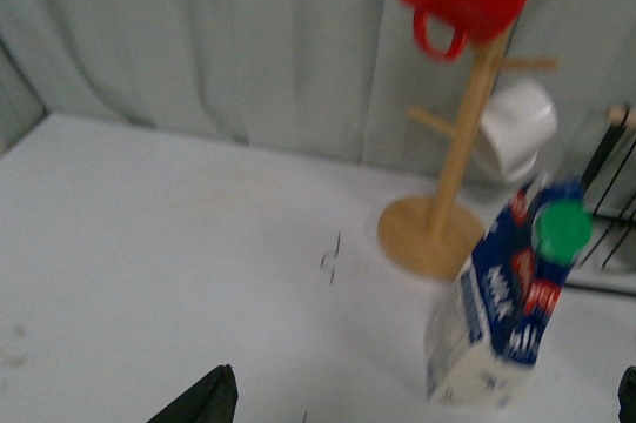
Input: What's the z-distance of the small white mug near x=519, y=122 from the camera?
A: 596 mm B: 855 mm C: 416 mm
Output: C
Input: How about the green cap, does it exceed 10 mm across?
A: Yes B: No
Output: A
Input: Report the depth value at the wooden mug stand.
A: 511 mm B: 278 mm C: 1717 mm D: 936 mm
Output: A
